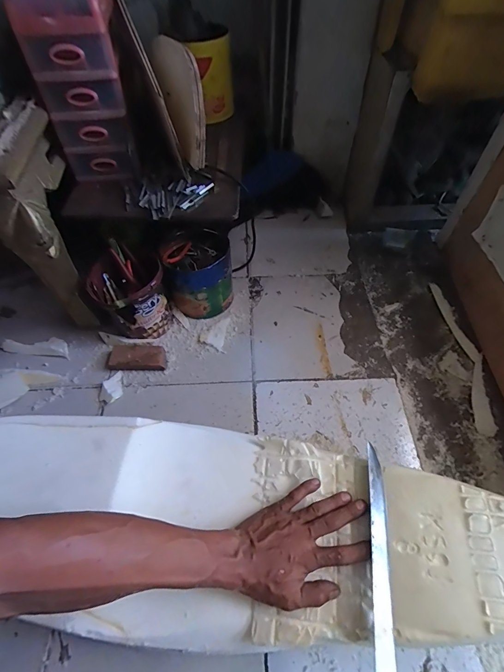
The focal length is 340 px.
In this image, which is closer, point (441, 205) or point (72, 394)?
point (72, 394)

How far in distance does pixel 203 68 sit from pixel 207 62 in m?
0.014

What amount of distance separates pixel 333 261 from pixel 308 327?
22.8 cm

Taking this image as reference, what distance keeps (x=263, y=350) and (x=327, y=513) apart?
0.368m

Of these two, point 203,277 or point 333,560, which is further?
point 203,277

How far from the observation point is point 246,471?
0.492m

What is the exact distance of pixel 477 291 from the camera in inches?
30.60

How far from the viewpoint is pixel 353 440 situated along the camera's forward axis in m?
0.627

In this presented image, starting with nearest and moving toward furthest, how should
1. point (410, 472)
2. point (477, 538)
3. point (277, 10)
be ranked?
point (477, 538)
point (410, 472)
point (277, 10)

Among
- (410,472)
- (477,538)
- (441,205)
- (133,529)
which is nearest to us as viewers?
(133,529)

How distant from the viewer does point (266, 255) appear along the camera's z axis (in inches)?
34.70

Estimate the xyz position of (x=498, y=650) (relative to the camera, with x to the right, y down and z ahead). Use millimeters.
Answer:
(340, 433, 467)

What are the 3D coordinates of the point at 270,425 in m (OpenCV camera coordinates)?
(0.035, 0.169, 0.641)

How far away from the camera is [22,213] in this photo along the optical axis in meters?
0.486

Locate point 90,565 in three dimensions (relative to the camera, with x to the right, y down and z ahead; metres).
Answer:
(-0.138, 0.196, 0.288)

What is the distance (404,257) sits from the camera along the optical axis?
2.959 ft

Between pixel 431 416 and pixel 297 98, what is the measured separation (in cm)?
82.0

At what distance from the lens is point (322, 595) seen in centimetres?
39.2

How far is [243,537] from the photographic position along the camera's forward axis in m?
0.409

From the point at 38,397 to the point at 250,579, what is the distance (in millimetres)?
528

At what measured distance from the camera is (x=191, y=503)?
1.514 feet

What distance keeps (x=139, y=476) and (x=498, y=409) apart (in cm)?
67.1
